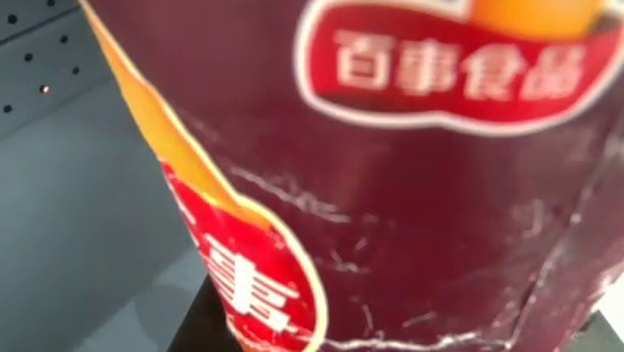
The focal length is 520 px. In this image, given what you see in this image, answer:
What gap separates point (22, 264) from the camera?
0.871 feet

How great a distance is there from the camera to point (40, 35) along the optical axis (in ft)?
1.05

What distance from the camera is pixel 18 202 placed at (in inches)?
11.49

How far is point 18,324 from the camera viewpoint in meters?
0.24

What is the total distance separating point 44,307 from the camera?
251 millimetres

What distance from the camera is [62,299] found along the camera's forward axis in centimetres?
25.4

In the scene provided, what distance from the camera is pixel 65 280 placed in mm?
261

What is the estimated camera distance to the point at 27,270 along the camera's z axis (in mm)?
263
